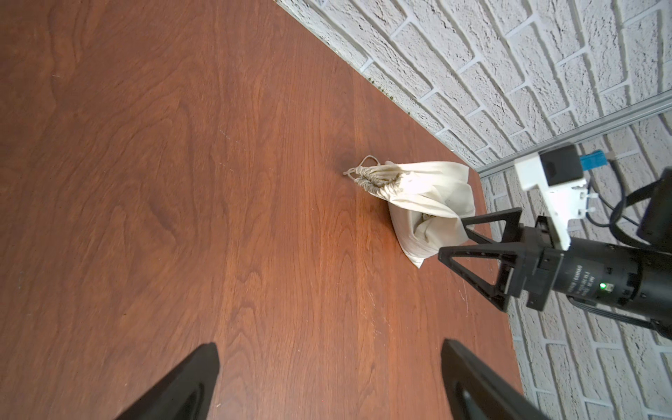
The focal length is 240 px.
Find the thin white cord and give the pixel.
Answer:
(377, 158)

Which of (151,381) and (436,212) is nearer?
(151,381)

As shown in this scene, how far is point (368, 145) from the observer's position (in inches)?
17.39

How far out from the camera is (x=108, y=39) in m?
0.220

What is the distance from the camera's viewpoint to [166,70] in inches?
9.69

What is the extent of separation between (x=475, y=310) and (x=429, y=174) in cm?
38.0

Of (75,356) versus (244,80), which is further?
(244,80)

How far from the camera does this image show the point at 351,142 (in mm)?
411

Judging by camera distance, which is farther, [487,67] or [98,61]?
[487,67]

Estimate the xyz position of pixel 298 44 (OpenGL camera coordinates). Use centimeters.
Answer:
(-5.4, 26.5, -38.8)

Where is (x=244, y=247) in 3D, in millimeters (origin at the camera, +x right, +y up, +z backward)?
(-91, -31, -250)

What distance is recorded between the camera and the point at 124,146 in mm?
207

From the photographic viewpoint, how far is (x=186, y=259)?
215 millimetres

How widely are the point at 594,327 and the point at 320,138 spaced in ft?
2.503

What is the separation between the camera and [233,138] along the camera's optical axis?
0.273 meters

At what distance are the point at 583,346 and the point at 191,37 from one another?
955 millimetres

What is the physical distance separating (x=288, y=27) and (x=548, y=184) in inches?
16.19

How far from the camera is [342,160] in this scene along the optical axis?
0.385 metres
